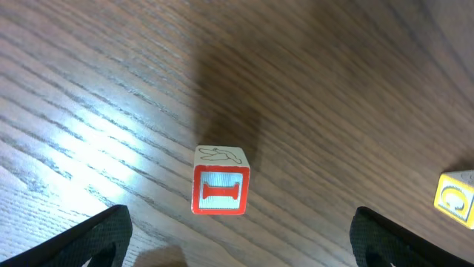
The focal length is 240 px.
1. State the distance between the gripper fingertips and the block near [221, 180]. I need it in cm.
Approx. 3 cm
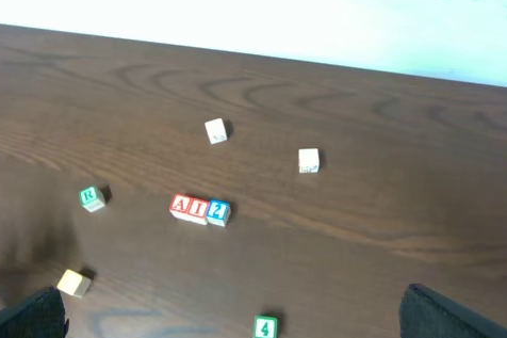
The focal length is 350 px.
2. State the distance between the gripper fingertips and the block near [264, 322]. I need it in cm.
Approx. 40 cm
